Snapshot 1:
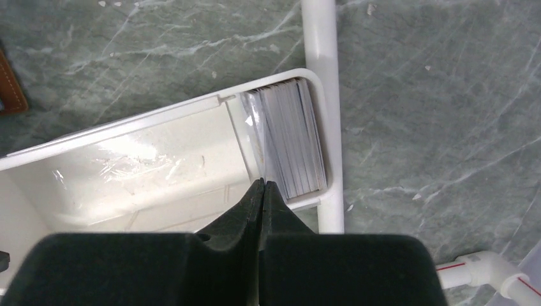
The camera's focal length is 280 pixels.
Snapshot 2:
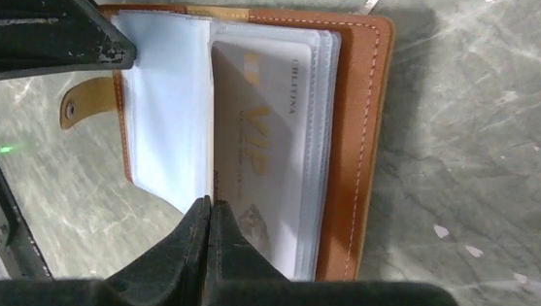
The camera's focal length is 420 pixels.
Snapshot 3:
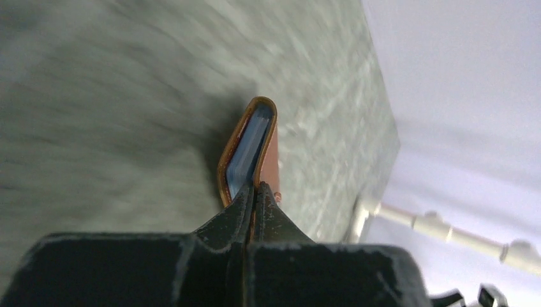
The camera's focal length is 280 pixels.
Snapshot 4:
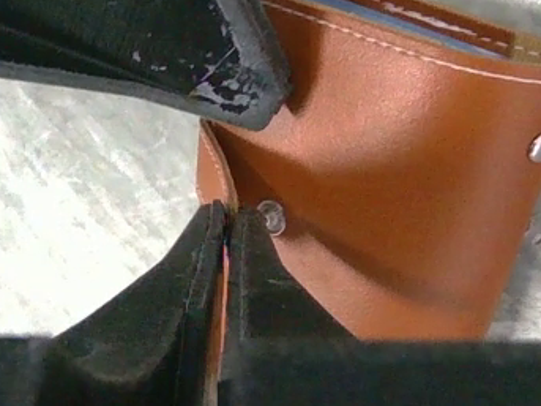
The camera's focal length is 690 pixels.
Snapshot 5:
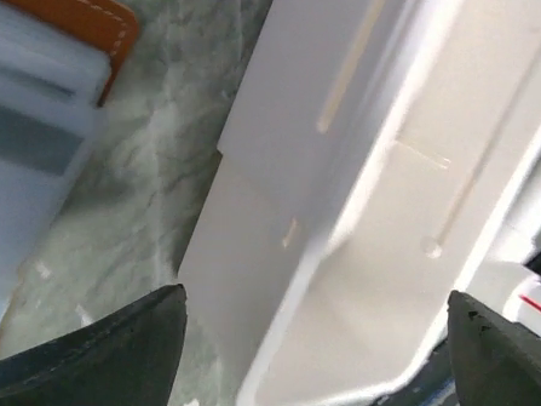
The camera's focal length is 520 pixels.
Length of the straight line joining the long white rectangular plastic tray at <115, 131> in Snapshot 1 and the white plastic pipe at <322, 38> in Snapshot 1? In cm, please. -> 15.7cm
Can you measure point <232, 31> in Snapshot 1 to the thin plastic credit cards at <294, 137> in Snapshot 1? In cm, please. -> 10.2cm
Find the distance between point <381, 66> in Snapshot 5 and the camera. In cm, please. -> 12.5cm
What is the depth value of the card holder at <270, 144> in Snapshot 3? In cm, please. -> 17.8cm
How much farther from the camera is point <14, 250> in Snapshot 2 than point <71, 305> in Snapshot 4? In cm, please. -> 14.1cm
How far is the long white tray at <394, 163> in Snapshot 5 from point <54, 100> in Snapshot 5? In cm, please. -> 14.0cm
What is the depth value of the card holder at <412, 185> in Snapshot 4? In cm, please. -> 13.6cm
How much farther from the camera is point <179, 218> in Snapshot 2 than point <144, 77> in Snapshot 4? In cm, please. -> 10.1cm
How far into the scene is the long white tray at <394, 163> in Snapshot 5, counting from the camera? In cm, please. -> 22.4cm
